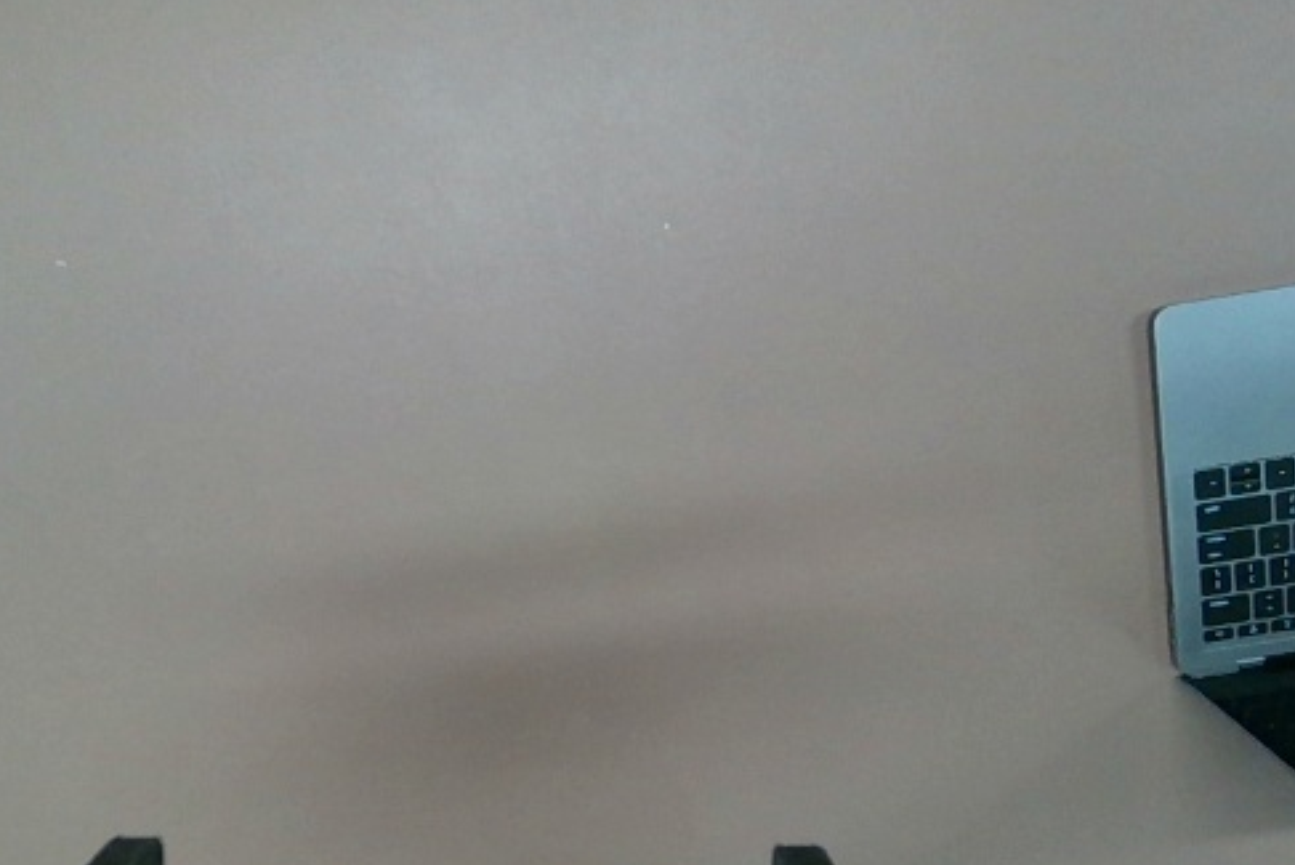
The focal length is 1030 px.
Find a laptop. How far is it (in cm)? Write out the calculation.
Pixel: (1269, 371)
Edge pixels: (1265, 291), (1265, 743)
Span in the image = 743 - 291 = 452 px
True span: about 23.8 cm
Depth = focal length * true span / span in the image = 1030 * 23.8 / 452 = 54.2 cm
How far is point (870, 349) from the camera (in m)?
0.556
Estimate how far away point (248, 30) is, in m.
0.534
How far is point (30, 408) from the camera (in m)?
0.568
